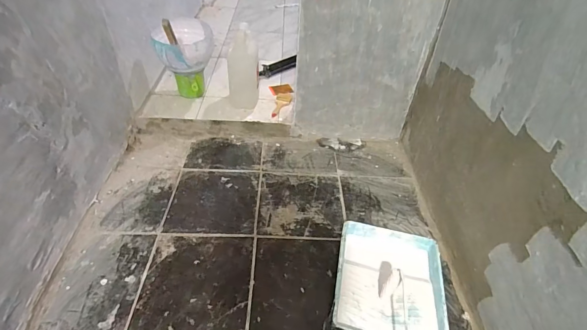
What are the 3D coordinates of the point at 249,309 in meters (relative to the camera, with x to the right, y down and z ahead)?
(-0.118, 0.385, 0.875)

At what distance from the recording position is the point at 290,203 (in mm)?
1174

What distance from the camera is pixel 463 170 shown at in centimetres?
96.5

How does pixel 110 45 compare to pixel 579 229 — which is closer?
pixel 579 229

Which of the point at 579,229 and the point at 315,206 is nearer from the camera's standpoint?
the point at 579,229

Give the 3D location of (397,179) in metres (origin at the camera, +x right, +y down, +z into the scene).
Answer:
(0.410, 0.058, 1.295)

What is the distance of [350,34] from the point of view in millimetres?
1155

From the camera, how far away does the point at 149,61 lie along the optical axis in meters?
1.485

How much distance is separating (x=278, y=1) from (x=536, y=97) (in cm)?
235.6

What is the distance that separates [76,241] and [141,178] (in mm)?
300

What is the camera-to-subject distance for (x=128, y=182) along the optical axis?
1.196 metres

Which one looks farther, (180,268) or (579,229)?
(180,268)

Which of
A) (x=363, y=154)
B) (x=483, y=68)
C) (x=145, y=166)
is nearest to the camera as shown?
(x=483, y=68)

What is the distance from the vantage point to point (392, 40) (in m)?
1.166

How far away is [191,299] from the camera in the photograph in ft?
2.915

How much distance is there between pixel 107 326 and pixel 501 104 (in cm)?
113.0

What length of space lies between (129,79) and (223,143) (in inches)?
17.86

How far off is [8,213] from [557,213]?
46.23 inches

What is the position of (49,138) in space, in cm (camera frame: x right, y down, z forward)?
(-66.3, -7.1, 89.1)

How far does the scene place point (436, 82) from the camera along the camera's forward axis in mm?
1137

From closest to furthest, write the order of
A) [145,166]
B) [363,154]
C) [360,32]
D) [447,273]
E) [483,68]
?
[483,68], [447,273], [360,32], [145,166], [363,154]

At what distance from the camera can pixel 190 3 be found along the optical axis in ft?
7.182

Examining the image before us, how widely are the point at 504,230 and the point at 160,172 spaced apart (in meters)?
1.121
